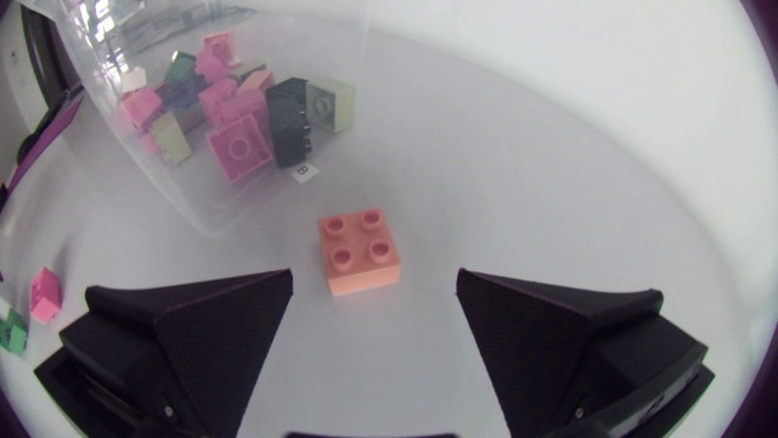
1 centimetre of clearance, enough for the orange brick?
No
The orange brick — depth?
11.7 centimetres.
